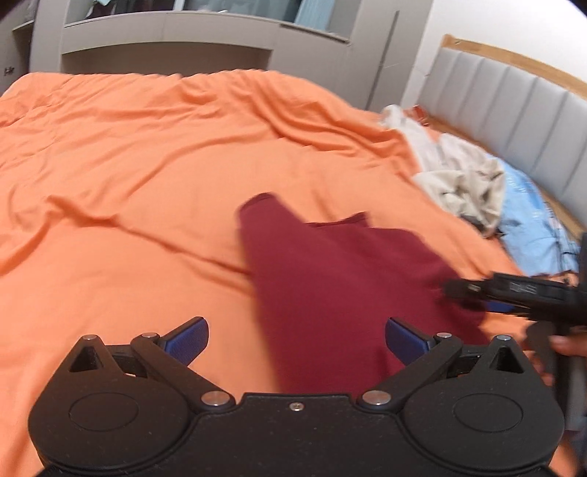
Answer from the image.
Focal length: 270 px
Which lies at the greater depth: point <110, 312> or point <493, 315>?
point <493, 315>
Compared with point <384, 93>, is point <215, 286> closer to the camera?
yes
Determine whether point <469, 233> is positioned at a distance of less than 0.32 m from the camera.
no
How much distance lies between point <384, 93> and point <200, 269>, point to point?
~1.962 m
